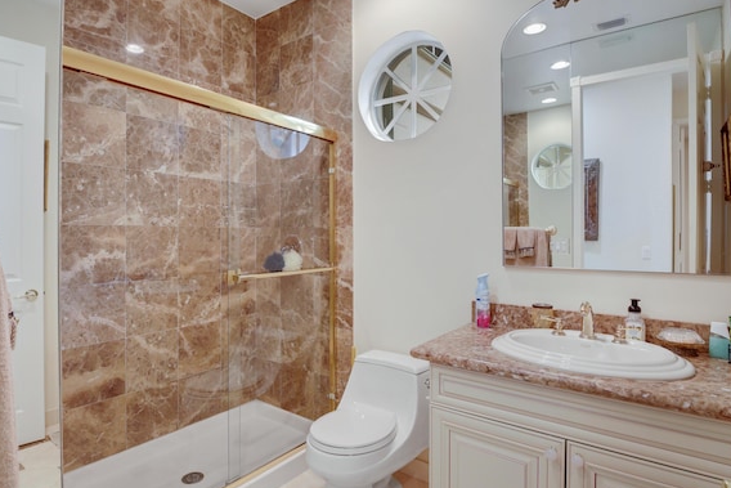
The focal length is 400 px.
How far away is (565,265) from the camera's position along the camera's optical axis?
1.74 meters

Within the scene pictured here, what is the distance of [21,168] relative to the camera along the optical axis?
0.89 m

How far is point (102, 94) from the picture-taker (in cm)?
175

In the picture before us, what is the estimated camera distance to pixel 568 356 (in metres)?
1.31

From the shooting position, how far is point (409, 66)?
2.39m

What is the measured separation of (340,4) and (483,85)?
1.14 metres

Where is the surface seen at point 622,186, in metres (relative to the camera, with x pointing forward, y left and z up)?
(1.63, -1.02, 0.23)

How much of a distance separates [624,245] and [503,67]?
94cm

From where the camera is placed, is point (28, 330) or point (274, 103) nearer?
point (28, 330)

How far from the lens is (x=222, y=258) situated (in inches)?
92.1

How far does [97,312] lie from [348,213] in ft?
4.82

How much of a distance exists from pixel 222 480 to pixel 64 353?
989 mm

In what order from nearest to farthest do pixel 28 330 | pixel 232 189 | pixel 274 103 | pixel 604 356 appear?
pixel 28 330
pixel 604 356
pixel 232 189
pixel 274 103

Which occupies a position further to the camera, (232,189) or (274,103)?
(274,103)

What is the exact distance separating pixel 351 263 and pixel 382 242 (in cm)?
26

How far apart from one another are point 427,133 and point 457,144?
0.18m

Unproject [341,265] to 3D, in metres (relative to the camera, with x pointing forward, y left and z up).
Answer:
(2.47, 0.15, -0.14)

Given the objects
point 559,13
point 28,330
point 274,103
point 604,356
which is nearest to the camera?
point 28,330

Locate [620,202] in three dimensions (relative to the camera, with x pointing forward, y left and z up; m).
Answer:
(1.64, -1.02, 0.16)

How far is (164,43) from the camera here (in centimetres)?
238

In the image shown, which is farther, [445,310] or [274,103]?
[274,103]

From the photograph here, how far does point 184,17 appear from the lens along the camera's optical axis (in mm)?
2469

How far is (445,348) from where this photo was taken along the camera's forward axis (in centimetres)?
148
